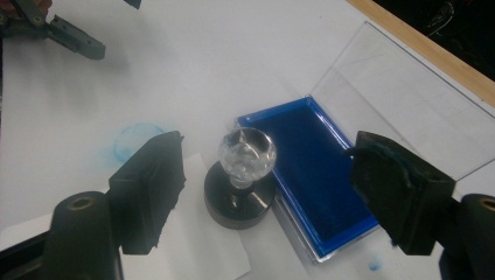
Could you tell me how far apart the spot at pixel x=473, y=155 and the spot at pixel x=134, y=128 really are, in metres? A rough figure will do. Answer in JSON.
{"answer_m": 0.26}
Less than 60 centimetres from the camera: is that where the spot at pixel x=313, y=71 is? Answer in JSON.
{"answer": true}
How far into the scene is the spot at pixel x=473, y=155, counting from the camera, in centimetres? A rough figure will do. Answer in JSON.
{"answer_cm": 17}
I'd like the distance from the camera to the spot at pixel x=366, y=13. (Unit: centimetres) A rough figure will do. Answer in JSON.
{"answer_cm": 46}
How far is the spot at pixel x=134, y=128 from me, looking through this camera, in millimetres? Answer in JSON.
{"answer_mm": 234}
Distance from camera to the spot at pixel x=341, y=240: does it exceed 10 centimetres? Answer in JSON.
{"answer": true}
